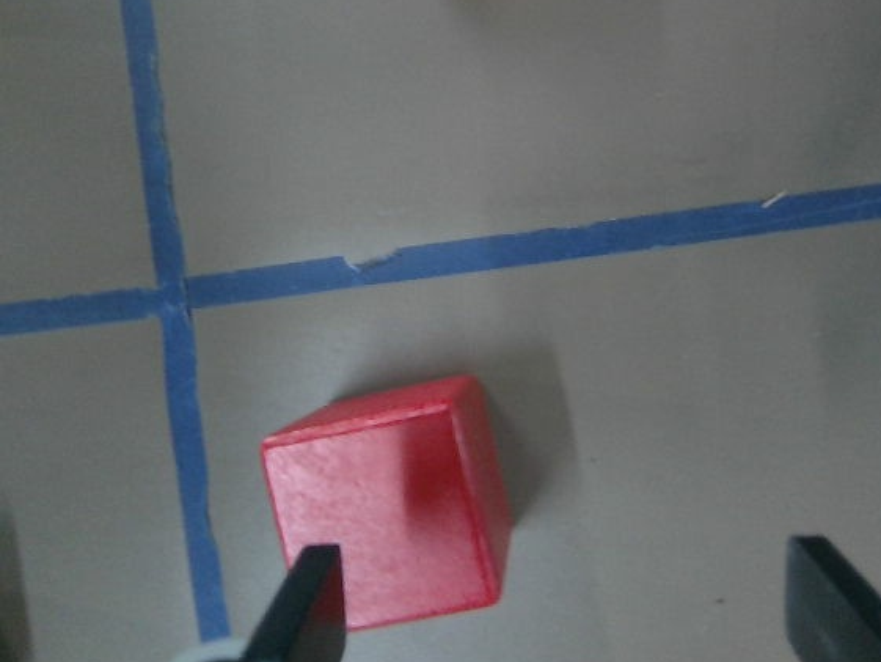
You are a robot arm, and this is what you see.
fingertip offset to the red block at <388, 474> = left: 0.04 metres, up: 0.01 metres, forward: 0.01 metres
